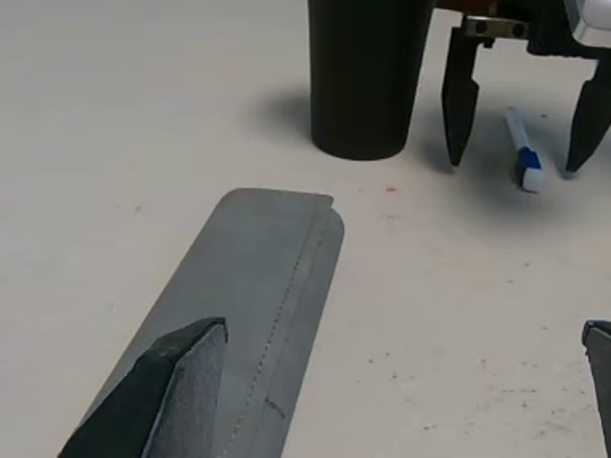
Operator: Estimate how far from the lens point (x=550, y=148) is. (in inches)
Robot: 15.8 inches
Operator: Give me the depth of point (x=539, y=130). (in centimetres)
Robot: 42.4 centimetres
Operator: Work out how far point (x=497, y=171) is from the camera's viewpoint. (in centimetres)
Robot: 37.3 centimetres
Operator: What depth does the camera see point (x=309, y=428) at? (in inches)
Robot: 8.1 inches
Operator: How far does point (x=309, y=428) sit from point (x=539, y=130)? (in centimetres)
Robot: 29.9 centimetres
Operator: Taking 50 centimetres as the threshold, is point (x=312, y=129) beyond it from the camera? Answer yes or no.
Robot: No
